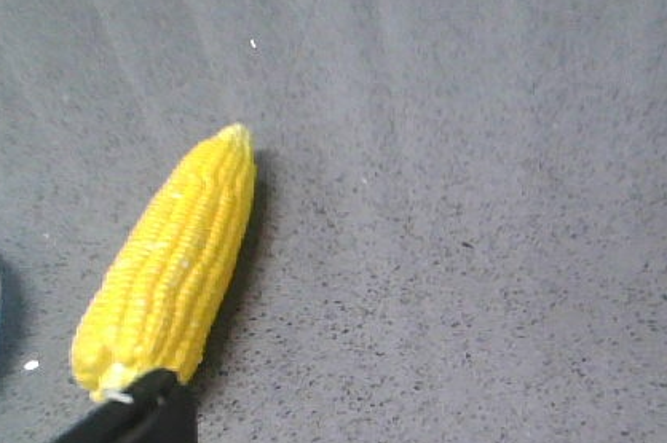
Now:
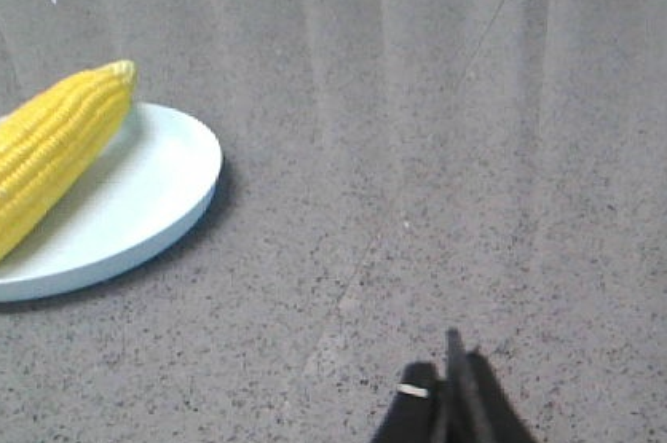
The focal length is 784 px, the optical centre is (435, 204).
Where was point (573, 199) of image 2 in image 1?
[426, 247]
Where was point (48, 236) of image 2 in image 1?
out of view
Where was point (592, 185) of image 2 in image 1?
[445, 223]
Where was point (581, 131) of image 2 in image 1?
[425, 149]
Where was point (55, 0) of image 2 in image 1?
out of view
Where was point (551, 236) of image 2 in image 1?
[406, 304]
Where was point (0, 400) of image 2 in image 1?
out of view
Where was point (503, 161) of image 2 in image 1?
[344, 209]
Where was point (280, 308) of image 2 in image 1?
out of view
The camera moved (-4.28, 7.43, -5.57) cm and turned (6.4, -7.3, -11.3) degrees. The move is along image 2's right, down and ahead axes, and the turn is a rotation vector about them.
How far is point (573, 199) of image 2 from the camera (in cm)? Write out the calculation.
Match in image 1: (426, 247)
Lens distortion: small
Corrected for the turn = (426, 247) rotated by (-6.4, 7.3, 11.3) degrees = (509, 343)
Shift in y = 343 − 199 = 144 px
Pixels from centre = 343 − 204 = 139 px
Depth = (focal length × move down − pixels from centre × move ahead) / shift = (784 × 7.43 − 139 × (-5.57)) / 144 = (5825.12 − (-774.23)) / 144 = 6599.35 / 144 = 45.8 cm
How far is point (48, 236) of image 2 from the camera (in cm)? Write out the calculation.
Match in image 1: out of view, so can't triangulate
Depth ≈ 42.6 cm
